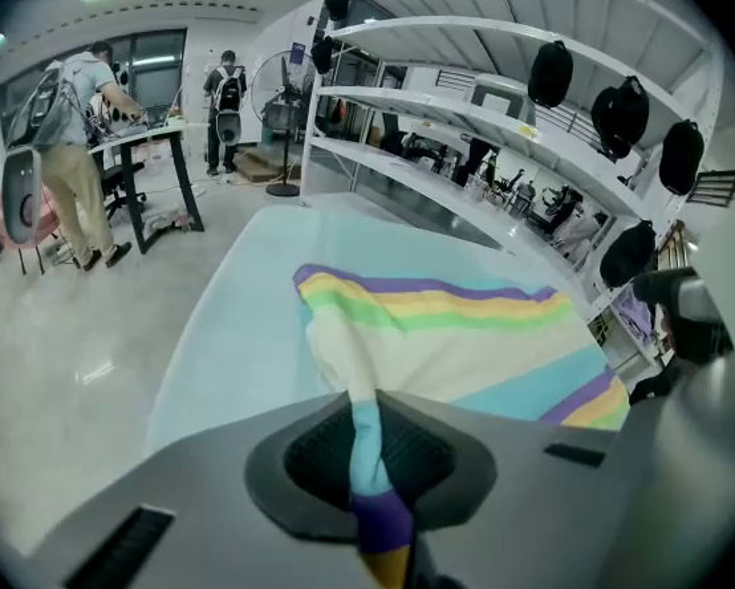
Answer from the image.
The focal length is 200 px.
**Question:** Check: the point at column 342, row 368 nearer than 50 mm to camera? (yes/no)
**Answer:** No.

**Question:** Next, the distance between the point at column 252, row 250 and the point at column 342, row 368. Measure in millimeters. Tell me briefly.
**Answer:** Close to 169 mm.

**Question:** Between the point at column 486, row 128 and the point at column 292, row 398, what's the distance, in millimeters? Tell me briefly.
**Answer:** Estimated: 1314 mm.

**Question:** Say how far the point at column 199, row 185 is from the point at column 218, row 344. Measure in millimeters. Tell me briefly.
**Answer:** Best guess: 2828 mm.

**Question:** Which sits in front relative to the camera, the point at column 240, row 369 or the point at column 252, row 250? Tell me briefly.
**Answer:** Looks like the point at column 240, row 369.

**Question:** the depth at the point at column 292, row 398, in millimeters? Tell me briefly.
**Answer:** Roughly 114 mm.

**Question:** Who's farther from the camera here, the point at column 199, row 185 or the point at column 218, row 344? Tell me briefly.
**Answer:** The point at column 199, row 185.

